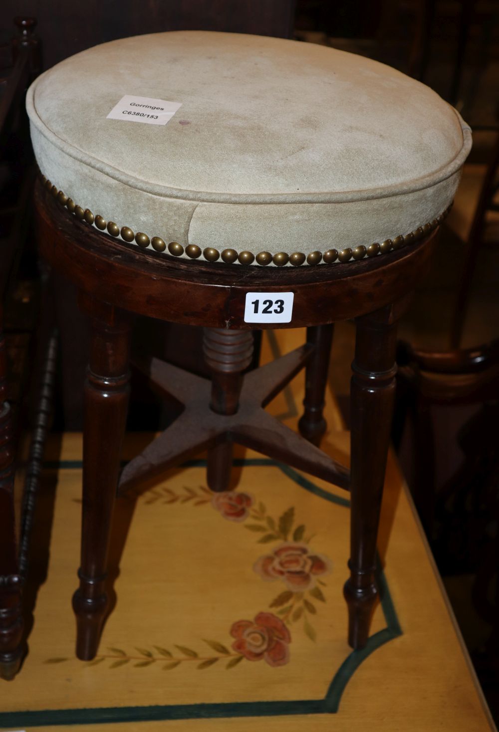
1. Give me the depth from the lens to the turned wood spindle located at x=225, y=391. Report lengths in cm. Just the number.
132.5
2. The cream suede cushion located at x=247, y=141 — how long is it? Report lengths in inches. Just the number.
13.4
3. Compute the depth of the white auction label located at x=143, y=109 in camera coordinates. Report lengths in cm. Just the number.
101.6
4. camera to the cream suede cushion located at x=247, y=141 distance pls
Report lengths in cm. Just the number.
98.1
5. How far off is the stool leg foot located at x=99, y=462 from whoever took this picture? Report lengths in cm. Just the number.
112.3
